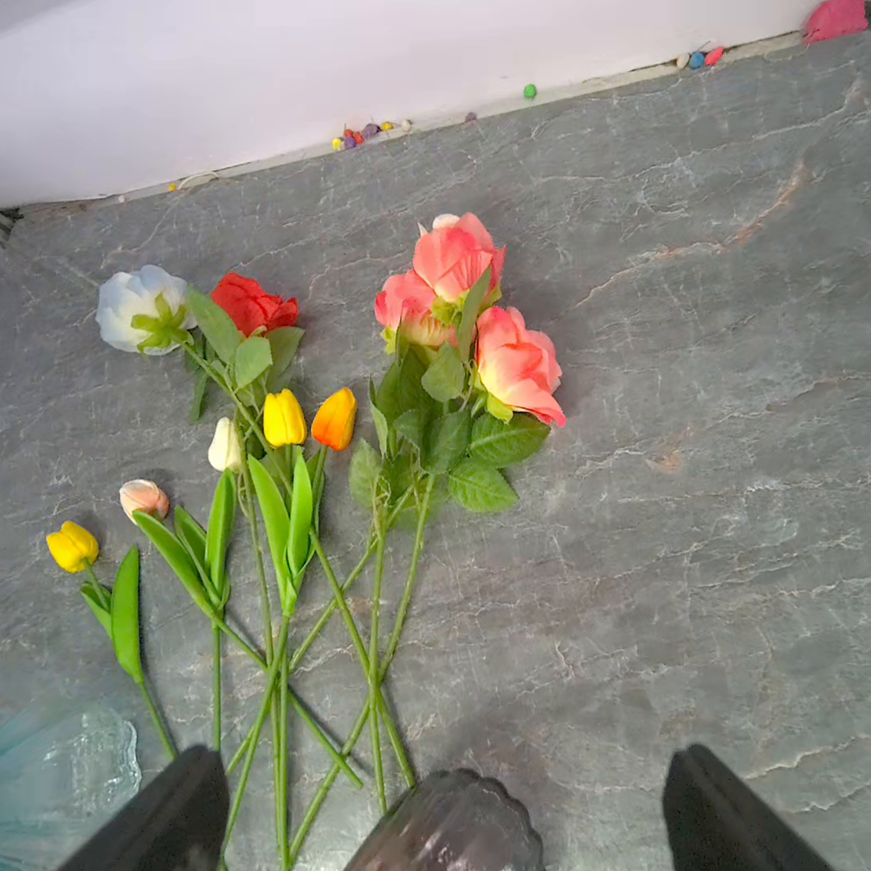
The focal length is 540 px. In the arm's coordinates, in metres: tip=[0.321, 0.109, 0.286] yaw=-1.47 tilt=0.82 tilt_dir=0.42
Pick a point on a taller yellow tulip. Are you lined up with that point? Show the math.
Taller yellow tulip: pixel (282, 409)
Going straight down, the gripper lands at: (582, 693)
Gap right in the image: about -0.220 m
Gap up in the image: about 0.197 m
Image right, in the arm's axes = (cos(yaw), sin(yaw)) = (cos(-1.47), sin(-1.47)) = (0.101, -0.995)
Image up, in the arm's axes = (-sin(yaw), cos(yaw)) = (0.995, 0.101)
Move = gap right * image right + gap up * image up = -0.220 * (0.101, -0.995) + 0.197 * (0.995, 0.101) = (0.174, 0.239) m
New position = tip + move = (0.321, 0.109) + (0.174, 0.239) = (0.495, 0.348) m
Length of the move = sqrt(0.174^2 + 0.239^2) = 0.296 m
Lined up (within 0.02 m)? 0.296 >= 0.02, so no
